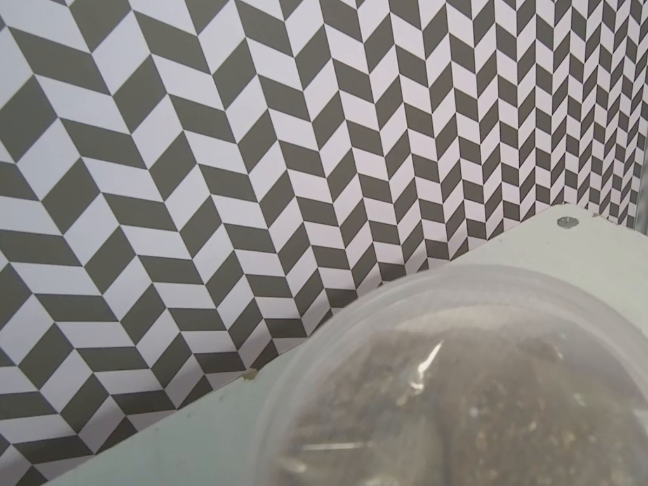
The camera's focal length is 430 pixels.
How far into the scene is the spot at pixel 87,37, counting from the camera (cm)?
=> about 27.1 cm
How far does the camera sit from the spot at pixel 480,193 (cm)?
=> about 41.0 cm
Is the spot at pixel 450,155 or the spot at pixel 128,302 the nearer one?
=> the spot at pixel 128,302
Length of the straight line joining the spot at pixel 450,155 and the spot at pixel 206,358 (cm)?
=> about 25.4 cm
